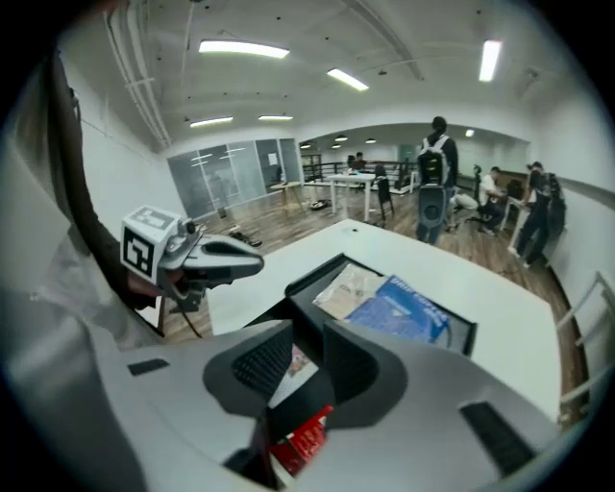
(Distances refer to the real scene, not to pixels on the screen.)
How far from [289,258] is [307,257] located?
0.177 feet

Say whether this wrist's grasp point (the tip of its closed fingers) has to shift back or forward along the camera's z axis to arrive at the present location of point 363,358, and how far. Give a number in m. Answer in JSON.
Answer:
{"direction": "back", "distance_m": 0.045}

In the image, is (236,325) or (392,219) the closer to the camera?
(236,325)

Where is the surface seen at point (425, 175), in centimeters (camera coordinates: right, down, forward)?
(121.3, -77.2, 118.5)

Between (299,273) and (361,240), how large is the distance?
238mm

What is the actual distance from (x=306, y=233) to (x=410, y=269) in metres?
1.987

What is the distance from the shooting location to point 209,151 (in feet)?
11.469

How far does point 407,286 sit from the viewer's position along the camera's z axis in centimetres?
17.8

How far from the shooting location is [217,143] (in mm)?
3543

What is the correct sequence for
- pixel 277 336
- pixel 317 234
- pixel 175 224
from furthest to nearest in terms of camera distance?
pixel 317 234
pixel 175 224
pixel 277 336

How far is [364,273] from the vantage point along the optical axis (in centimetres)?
21.1

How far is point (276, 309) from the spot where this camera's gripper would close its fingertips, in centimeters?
12.1

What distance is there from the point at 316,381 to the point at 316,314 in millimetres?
95

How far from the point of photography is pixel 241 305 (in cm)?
28.8

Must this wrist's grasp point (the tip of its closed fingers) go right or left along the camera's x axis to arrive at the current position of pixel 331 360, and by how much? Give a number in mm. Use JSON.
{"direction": "right", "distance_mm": 23}

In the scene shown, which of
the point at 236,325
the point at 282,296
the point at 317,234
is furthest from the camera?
the point at 317,234

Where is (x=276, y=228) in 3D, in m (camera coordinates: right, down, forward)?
(-0.606, -0.375, 2.584)

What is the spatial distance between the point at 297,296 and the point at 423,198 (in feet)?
5.425

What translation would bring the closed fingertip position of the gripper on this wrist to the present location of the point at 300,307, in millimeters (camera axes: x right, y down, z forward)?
(-6, 28, 87)

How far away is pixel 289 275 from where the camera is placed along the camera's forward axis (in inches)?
14.17

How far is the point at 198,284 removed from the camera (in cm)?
17.7

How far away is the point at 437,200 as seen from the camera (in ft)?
3.612

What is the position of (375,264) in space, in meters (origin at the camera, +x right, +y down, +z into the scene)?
(0.169, 0.041, 0.352)

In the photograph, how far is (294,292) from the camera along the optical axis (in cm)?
21.5

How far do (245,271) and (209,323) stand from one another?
1.294 meters

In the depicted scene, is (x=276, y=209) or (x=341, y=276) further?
(x=276, y=209)
